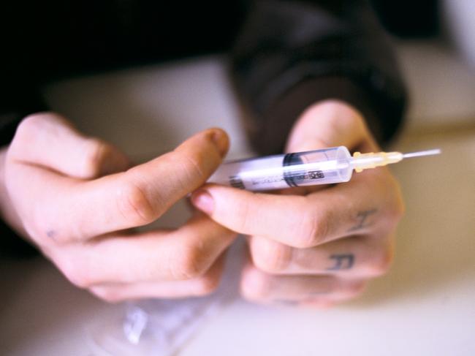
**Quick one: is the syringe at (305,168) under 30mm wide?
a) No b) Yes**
b)

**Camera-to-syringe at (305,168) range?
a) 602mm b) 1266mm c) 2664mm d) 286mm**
d)

